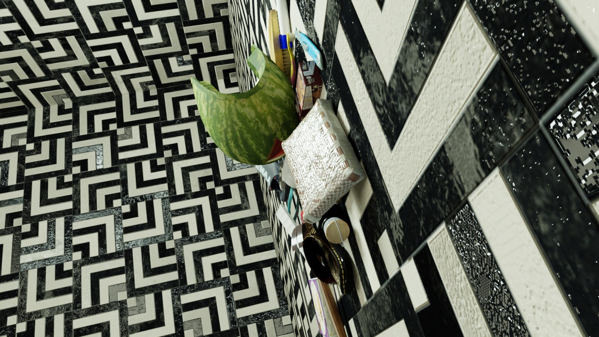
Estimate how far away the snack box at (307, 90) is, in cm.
83.6
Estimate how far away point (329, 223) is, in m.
0.793
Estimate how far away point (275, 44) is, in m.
0.995
